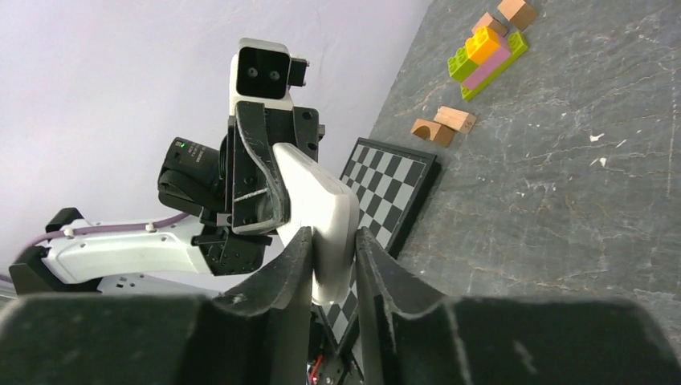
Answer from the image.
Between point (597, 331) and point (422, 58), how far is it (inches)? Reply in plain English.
In the real scene, point (422, 58) and point (597, 331) are separated by 27.6 in, point to point.

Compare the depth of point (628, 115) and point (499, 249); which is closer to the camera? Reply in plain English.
Comparing point (628, 115) and point (499, 249), the smaller distance from the camera belongs to point (628, 115).

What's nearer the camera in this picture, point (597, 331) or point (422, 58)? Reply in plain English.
Weighing point (597, 331) against point (422, 58) for camera distance, the nearer is point (597, 331).

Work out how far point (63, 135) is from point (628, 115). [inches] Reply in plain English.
The Euclidean distance from point (63, 135) to point (628, 115) measures 34.3 in.

